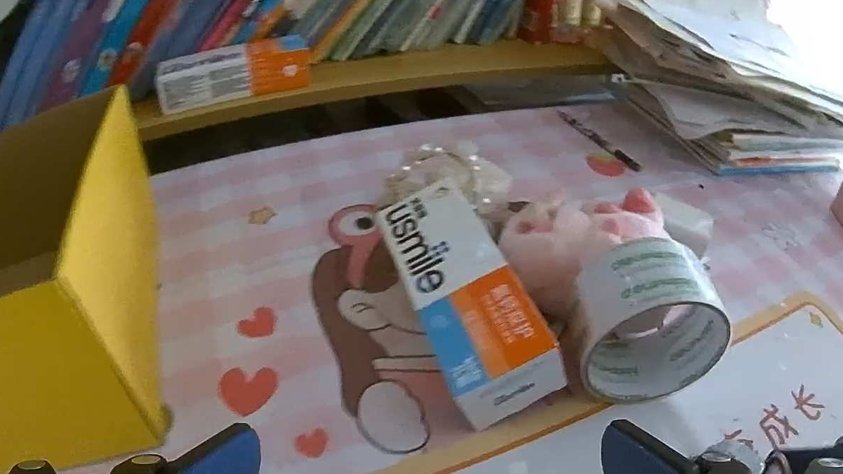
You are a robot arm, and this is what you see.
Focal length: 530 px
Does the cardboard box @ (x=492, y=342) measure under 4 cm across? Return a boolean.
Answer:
false
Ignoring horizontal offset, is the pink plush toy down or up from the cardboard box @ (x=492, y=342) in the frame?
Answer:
up
